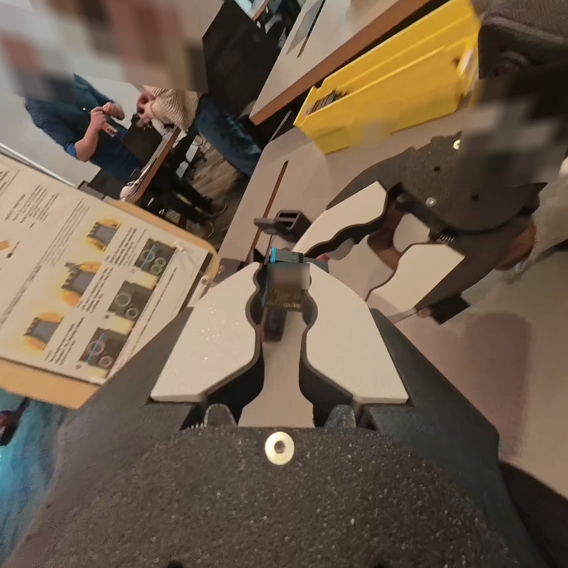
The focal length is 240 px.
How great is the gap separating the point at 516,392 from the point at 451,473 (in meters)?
0.240

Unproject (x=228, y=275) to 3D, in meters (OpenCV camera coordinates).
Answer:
(-0.133, -0.020, 0.567)

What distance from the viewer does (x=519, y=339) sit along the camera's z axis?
0.222 m

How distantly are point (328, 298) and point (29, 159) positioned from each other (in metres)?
4.958

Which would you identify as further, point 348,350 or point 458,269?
point 458,269

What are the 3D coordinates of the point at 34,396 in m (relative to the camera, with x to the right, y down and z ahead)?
(-0.382, 0.172, 0.364)

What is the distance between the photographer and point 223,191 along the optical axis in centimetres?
297.3

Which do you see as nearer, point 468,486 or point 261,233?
point 468,486

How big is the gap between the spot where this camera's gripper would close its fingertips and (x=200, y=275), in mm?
359

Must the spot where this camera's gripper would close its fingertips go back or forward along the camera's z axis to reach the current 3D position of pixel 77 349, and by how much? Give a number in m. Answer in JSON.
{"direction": "forward", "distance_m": 0.244}

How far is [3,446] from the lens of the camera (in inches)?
180.23

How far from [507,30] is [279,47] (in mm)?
1756

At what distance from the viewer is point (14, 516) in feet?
8.826

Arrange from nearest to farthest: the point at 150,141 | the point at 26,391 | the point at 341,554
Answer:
the point at 341,554 → the point at 26,391 → the point at 150,141

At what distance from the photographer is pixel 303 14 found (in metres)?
0.917

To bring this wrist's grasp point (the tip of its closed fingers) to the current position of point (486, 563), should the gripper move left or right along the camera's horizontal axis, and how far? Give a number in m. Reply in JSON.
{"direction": "right", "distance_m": 0.032}

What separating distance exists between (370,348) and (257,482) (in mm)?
49

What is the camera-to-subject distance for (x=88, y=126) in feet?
5.895

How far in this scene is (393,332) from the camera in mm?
84

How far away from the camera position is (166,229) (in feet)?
1.488

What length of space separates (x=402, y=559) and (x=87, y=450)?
0.205 feet

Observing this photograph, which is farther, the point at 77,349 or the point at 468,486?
the point at 77,349

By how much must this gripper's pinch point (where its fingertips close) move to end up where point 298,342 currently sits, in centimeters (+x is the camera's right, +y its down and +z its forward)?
(2.4, 10.4, 24.1)

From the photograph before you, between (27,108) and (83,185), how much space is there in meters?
1.750

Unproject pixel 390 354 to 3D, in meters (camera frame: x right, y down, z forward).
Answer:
(0.034, 0.022, 0.075)

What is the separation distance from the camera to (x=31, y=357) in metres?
0.367

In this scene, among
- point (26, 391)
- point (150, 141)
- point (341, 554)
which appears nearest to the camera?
point (341, 554)
